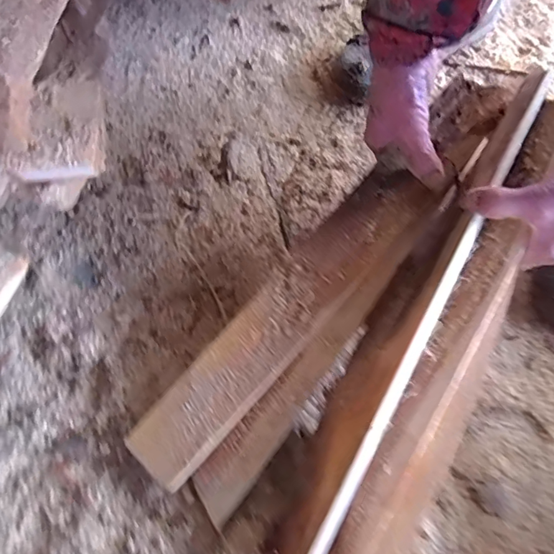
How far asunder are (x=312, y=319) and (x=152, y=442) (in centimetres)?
18.4

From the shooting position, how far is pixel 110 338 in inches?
18.92

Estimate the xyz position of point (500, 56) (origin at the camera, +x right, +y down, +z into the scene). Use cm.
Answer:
(30.0, -29.6, 62.0)

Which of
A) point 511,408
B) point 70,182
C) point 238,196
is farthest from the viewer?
point 238,196

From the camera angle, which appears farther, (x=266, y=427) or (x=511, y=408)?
(x=511, y=408)

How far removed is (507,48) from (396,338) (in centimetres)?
49.1

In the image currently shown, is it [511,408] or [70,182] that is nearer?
[70,182]

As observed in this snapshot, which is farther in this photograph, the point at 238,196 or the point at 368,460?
the point at 238,196

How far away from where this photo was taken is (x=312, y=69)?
60.2 centimetres

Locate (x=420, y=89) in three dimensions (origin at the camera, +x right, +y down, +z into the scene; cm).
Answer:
(12.4, -16.2, 39.9)

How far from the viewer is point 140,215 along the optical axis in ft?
1.733

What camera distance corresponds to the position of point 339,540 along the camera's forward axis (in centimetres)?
37.9

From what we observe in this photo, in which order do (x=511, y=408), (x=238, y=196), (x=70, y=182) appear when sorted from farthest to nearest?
(x=238, y=196) > (x=511, y=408) > (x=70, y=182)

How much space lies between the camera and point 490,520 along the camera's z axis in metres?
0.428

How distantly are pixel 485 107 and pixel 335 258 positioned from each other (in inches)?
7.69

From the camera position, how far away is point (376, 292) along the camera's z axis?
426 millimetres

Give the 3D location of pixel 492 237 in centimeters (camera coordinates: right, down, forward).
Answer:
(17.9, -3.3, 38.2)

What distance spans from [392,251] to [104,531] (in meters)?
0.364

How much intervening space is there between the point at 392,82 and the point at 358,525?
0.369m

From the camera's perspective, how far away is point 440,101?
44.4 cm

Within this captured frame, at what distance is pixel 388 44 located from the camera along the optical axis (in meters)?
0.376

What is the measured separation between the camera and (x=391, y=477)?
37.4 centimetres

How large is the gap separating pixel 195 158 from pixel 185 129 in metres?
0.047
